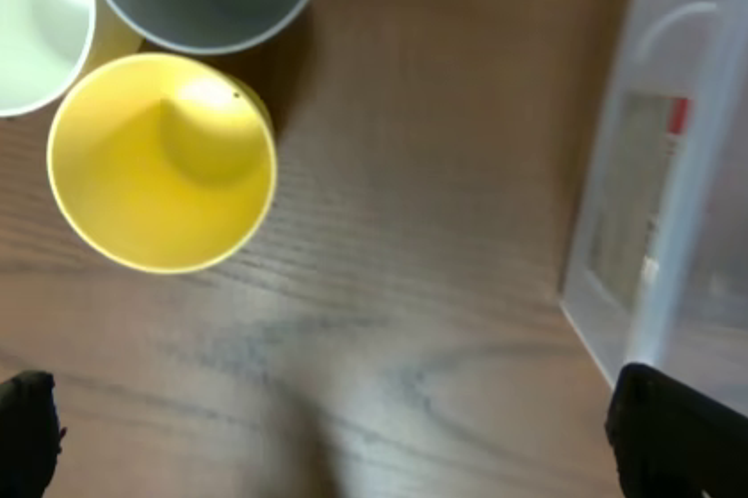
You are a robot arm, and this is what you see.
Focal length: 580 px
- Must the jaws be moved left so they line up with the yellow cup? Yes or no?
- Yes.
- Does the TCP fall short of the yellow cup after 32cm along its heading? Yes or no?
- No.
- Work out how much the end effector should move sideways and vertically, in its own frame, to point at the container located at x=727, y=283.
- 20.0cm right; 9.2cm down.
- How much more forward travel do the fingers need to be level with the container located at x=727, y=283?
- Roughly 16.3cm.
